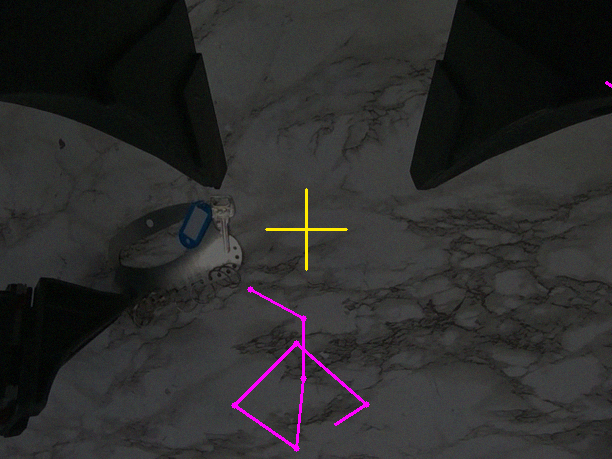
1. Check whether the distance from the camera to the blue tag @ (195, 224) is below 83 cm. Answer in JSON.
{"result": true}
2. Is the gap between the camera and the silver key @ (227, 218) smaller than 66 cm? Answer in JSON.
{"result": true}
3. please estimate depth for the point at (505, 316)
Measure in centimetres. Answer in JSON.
{"result_cm": 30.5}
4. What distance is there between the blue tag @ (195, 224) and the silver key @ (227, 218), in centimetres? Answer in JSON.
{"result_cm": 3.1}
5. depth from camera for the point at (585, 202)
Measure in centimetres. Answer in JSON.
{"result_cm": 27.2}
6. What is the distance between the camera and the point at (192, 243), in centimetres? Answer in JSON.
{"result_cm": 34.8}
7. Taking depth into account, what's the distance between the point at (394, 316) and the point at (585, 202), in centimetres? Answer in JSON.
{"result_cm": 16.9}
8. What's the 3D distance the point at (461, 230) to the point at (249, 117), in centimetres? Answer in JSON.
{"result_cm": 19.5}
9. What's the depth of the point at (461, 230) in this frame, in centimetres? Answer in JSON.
{"result_cm": 29.6}
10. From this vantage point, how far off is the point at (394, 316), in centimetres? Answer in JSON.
{"result_cm": 32.6}
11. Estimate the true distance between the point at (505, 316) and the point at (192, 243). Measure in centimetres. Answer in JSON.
{"result_cm": 27.8}
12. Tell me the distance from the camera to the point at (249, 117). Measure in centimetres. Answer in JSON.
{"result_cm": 31.0}
